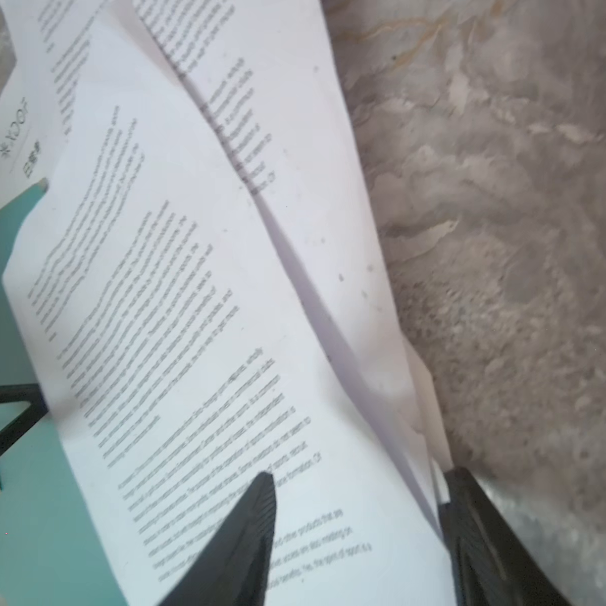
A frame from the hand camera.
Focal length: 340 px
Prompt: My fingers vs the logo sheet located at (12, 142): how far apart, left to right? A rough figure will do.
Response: Left: 0.22 m

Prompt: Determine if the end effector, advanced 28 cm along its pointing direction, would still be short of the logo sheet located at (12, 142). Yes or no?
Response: No

